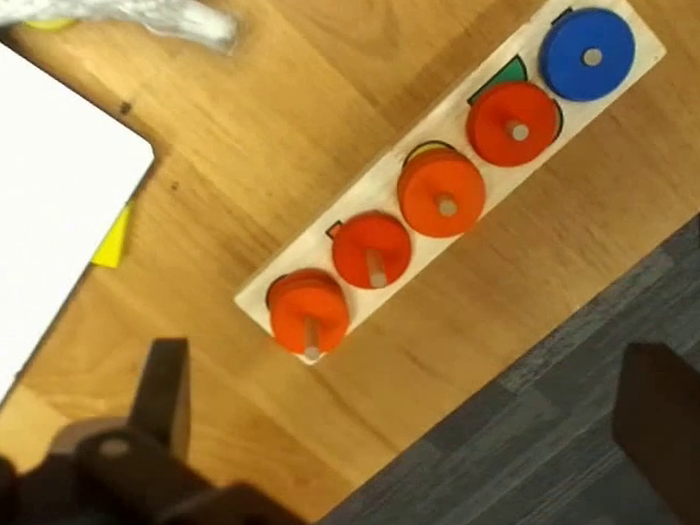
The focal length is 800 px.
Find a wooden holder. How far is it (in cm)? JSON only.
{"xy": [362, 194], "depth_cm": 37.2}
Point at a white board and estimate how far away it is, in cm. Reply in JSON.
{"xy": [49, 149], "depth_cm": 35.3}
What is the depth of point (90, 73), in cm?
36.2
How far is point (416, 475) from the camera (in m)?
1.522
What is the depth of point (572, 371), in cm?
142.9
